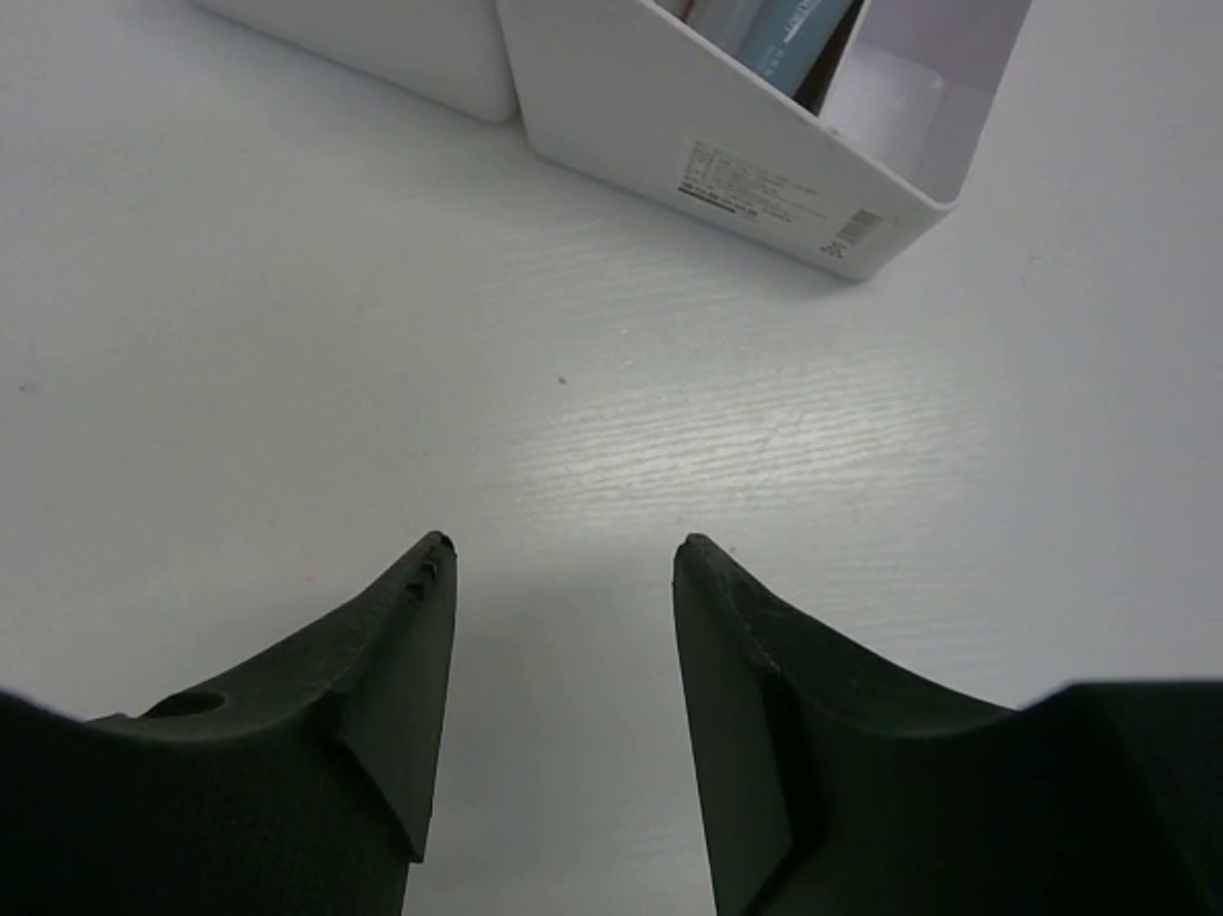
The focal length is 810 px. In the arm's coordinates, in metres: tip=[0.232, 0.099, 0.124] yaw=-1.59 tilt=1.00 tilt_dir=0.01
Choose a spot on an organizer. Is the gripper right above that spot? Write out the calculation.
Organizer: pixel (631, 101)
Spot straight below the gripper: (586, 556)
Offset right in the picture ≈ 0.017 m
Offset up in the picture ≈ 0.132 m
Picture right, in the arm's axes = (cos(yaw), sin(yaw)) = (cos(-1.59), sin(-1.59)) = (-0.019, -1.000)
Picture up, in the arm's axes = (-sin(yaw), cos(yaw)) = (1.000, -0.019)
Move = offset right * picture right + offset up * picture up = 0.017 * (-0.019, -1.000) + 0.132 * (1.000, -0.019) = (0.132, -0.020) m
Target = tip + move = (0.232, 0.099) + (0.132, -0.020) = (0.364, 0.079) m
Distance to move = sqrt(0.132^2 + (-0.020)^2) = 0.134 m
Lined up (within 0.02 m)? 0.134 >= 0.02, so no
